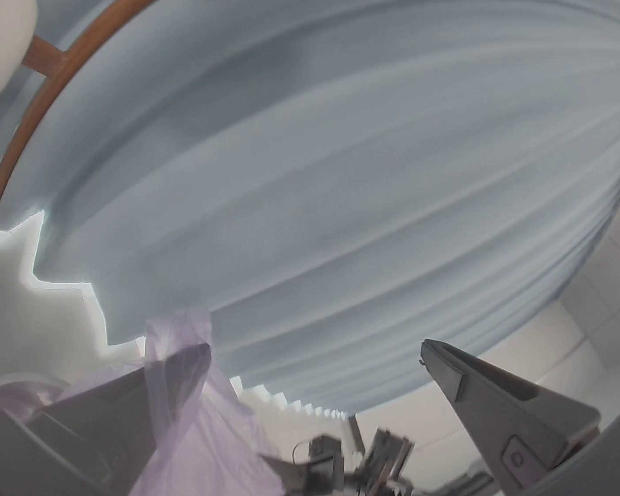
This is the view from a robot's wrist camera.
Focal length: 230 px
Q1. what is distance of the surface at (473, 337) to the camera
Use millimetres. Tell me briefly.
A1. The surface at (473, 337) lies at roughly 1120 millimetres from the camera.

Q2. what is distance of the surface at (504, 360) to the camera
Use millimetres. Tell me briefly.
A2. The surface at (504, 360) lies at roughly 1581 millimetres from the camera.

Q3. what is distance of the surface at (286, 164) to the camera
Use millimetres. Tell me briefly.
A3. The surface at (286, 164) lies at roughly 324 millimetres from the camera.

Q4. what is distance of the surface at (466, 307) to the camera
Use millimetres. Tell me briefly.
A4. The surface at (466, 307) lies at roughly 743 millimetres from the camera.

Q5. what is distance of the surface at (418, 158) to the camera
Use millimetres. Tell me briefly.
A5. The surface at (418, 158) lies at roughly 321 millimetres from the camera.

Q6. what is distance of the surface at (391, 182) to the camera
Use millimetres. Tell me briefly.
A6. The surface at (391, 182) lies at roughly 329 millimetres from the camera.

